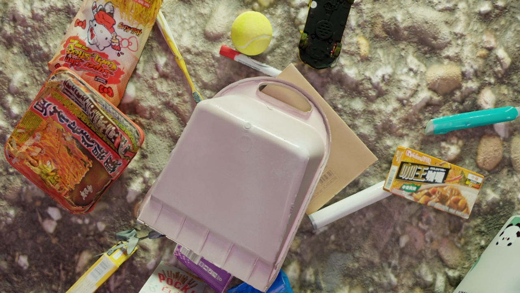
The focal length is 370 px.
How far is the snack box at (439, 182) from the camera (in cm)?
59.4
